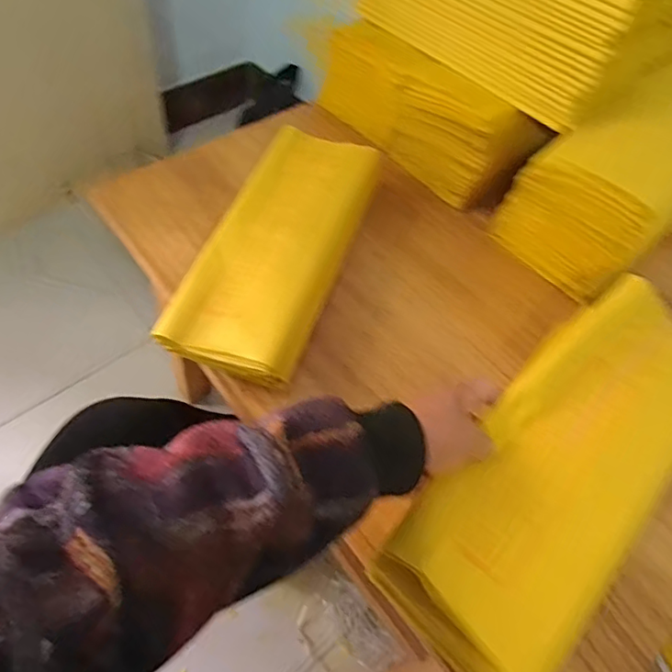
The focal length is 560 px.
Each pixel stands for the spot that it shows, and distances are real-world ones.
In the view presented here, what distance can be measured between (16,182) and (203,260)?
0.821 metres

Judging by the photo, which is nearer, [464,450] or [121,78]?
[464,450]

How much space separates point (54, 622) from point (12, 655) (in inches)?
0.71

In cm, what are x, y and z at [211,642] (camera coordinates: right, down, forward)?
(-17.2, 41.4, 79.2)

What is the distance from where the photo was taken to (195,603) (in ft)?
0.988

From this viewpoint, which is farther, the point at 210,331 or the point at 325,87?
the point at 325,87

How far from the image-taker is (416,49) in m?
0.623

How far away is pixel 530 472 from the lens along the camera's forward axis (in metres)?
0.427

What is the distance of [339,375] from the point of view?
1.752 feet

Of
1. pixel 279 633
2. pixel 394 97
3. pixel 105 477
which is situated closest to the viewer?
pixel 105 477

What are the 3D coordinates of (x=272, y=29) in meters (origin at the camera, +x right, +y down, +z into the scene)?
(-0.155, -0.743, 1.295)

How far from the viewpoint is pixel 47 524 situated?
26.5 cm

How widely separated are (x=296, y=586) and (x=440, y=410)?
54.4 cm

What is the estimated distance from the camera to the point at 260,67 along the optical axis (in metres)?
1.327

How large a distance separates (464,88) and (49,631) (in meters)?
0.605

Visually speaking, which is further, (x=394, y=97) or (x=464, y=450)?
(x=394, y=97)

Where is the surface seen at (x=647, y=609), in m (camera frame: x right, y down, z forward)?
(0.230, 0.200, 0.456)

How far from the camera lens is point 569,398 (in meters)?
0.455

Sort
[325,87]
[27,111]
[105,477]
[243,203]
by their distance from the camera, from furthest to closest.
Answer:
[27,111]
[325,87]
[243,203]
[105,477]

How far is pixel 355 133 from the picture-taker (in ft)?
2.470

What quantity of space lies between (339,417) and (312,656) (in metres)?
0.614

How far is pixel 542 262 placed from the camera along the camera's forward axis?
2.000ft

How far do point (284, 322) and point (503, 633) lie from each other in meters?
0.273
